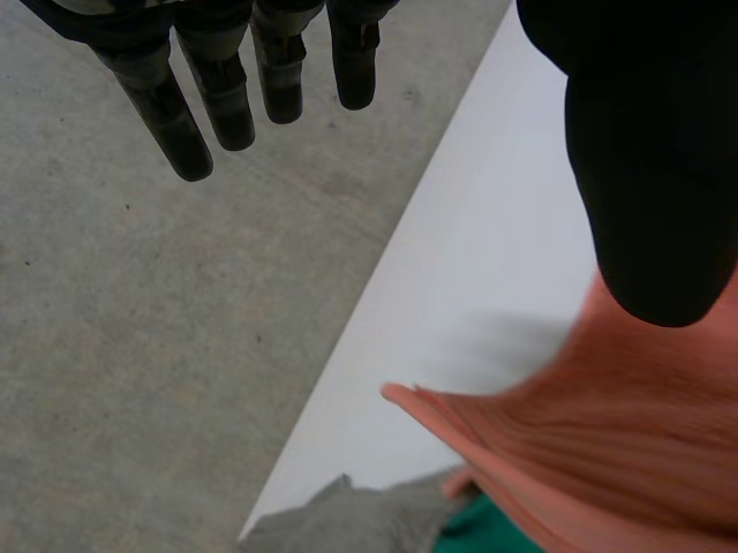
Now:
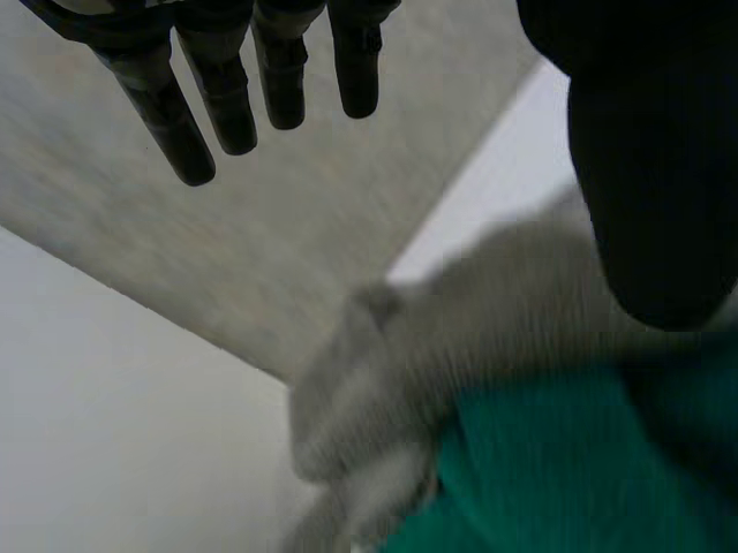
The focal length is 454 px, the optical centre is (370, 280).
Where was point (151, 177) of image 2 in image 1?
[9, 448]
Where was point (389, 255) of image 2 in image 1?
[264, 463]
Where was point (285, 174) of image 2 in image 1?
[149, 414]
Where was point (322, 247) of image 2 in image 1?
[196, 471]
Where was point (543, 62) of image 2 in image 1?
[376, 269]
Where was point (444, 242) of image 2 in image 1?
[303, 458]
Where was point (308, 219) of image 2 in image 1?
[178, 449]
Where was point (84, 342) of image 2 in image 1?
out of view
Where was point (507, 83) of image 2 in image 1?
[348, 290]
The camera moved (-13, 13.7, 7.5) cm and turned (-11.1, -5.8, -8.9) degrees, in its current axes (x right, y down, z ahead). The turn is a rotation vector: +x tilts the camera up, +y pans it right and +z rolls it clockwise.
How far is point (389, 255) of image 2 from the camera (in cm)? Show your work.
In image 1: (264, 463)
Lens distortion: small
Corrected for the turn = (264, 463) rotated by (11.1, 5.8, 8.9) degrees = (297, 351)
Parallax in y = 351 − 255 = 96 px
Pixels from centre = 351 − 280 = 71 px
Depth = (focal length × move down − pixels from centre × move ahead) ÷ parallax = (454 × 13.7 − 71 × 7.5) ÷ 96 = (6219.8 − 532.5) ÷ 96 = 5687.3 ÷ 96 = 59.2 cm
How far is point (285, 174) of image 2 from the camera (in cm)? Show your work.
In image 1: (149, 414)
Lens distortion: small
Corrected for the turn = (149, 414) rotated by (11.1, 5.8, 8.9) degrees = (199, 290)
Parallax in y = 290 − 174 = 116 px
Pixels from centre = 290 − 280 = 10 px
Depth = (focal length × move down − pixels from centre × move ahead) ÷ parallax = (454 × 13.7 − 10 × 7.5) ÷ 116 = (6219.8 − 75) ÷ 116 = 6144.8 ÷ 116 = 53.0 cm
